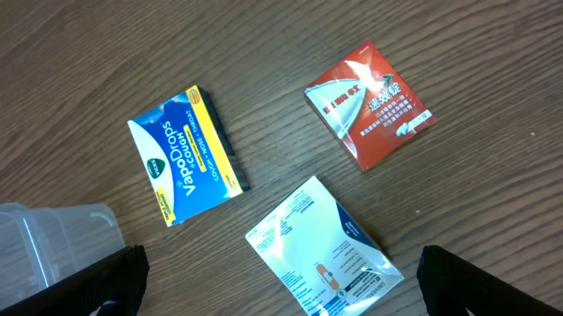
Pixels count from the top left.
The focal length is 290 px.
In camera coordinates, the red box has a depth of 237 millimeters.
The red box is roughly 71 millimeters across.
